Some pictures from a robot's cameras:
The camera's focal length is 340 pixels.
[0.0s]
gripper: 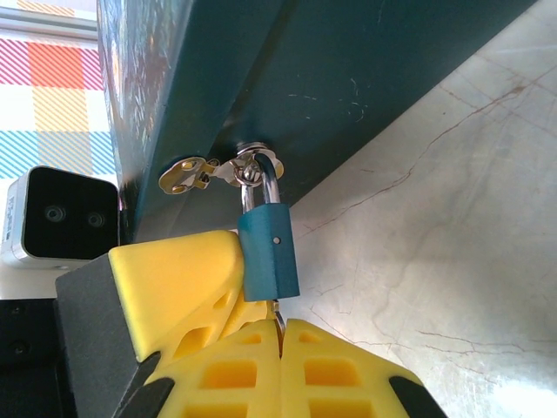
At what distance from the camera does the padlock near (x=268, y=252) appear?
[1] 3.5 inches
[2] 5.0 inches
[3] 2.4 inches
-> 1
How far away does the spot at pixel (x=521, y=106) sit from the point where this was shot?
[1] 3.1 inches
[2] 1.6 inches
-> 1
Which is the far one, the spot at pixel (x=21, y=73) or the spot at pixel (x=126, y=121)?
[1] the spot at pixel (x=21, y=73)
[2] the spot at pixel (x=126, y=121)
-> 1
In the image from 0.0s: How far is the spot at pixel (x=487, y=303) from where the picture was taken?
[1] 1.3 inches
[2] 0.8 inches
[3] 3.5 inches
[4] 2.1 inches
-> 3
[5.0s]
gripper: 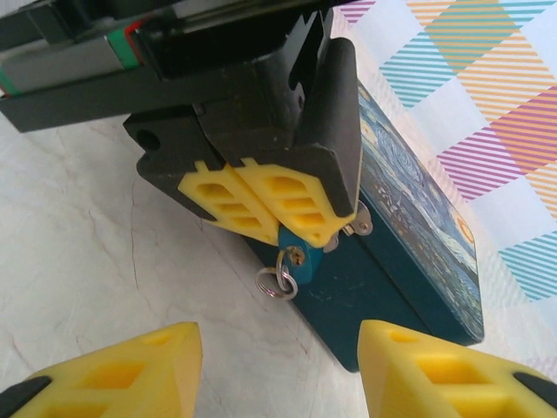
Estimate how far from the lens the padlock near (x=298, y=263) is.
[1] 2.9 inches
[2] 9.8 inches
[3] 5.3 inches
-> 3
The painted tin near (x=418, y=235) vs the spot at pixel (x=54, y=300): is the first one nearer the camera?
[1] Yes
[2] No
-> 2
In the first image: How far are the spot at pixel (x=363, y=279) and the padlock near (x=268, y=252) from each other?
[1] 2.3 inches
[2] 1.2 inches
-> 1
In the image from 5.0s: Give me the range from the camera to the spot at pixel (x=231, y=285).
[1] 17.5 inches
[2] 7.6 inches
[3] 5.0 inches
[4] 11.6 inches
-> 2
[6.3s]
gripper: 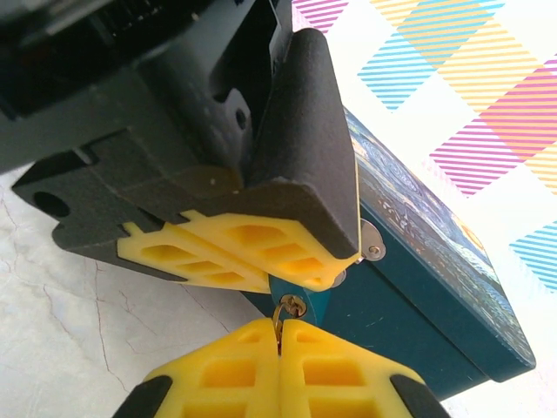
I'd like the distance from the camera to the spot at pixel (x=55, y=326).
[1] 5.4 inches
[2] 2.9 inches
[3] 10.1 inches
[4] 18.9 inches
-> 1
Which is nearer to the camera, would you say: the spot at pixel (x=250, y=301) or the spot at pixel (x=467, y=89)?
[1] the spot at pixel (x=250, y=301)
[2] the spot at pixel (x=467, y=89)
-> 1
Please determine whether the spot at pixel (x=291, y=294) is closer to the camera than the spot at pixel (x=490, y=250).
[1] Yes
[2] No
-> 1
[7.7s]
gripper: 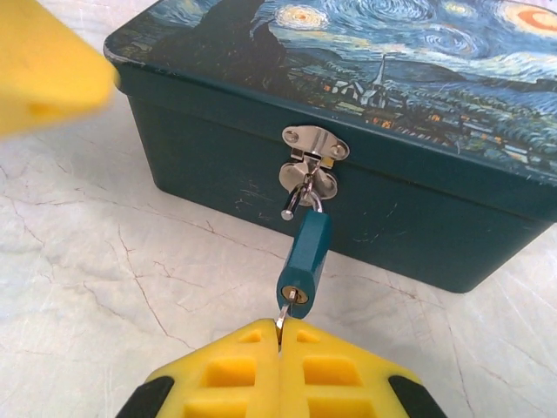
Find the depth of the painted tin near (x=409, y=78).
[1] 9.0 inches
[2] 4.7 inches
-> 2
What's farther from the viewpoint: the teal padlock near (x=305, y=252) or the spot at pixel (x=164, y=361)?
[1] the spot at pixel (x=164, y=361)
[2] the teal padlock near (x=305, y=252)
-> 1
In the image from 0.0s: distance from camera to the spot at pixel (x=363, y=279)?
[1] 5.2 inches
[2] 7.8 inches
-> 1
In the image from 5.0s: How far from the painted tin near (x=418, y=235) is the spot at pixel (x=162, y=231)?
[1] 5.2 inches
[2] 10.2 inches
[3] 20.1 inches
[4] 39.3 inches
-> 1
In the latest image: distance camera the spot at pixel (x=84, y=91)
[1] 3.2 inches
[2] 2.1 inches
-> 1
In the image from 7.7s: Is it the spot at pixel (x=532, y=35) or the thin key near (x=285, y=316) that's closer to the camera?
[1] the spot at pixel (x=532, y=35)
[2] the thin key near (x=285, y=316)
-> 2
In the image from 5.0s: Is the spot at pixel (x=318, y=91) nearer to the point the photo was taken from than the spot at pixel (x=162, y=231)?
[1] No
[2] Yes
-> 2
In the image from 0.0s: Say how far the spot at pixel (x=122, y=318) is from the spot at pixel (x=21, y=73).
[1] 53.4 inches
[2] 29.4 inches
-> 2
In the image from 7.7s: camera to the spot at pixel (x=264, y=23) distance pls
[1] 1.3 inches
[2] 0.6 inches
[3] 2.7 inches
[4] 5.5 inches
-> 4
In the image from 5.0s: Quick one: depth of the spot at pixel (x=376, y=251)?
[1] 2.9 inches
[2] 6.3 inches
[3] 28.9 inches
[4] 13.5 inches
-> 2
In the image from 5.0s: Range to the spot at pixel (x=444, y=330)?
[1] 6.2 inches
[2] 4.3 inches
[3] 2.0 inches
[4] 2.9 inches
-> 1
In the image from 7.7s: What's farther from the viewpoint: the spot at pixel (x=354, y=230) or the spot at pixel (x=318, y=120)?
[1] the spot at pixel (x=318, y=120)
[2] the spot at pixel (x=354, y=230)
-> 2
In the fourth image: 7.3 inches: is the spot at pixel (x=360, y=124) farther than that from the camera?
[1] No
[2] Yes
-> 1
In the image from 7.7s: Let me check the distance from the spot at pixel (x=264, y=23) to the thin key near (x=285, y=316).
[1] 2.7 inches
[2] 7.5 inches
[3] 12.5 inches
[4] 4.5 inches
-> 4
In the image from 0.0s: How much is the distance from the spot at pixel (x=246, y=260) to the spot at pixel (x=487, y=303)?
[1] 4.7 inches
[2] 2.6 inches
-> 2
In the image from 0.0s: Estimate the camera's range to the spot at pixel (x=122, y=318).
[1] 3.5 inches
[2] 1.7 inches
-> 1
